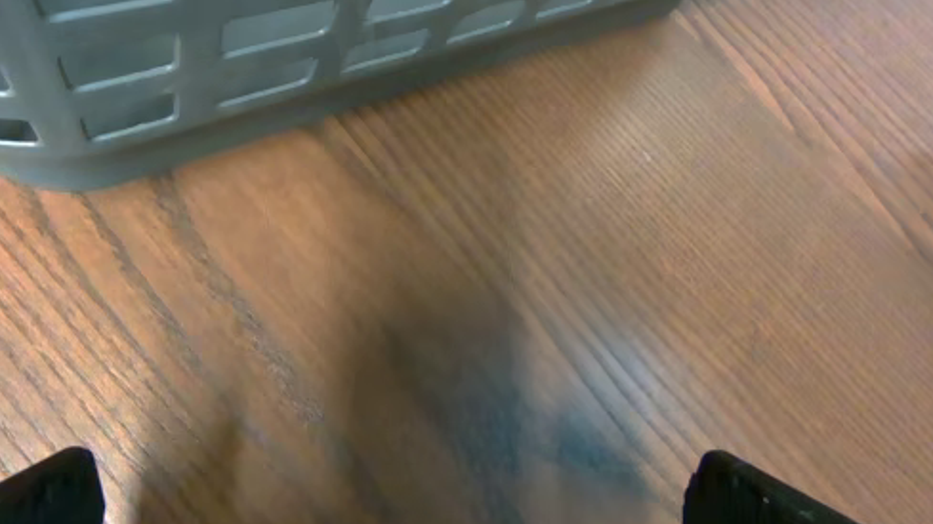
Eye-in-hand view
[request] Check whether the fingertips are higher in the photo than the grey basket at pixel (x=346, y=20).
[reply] No.
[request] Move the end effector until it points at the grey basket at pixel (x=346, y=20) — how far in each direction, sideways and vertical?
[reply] 0.010 m to the left and 0.060 m up in the gripper's own frame.
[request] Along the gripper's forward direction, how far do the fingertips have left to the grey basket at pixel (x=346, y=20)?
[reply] I'd say 0.093 m.
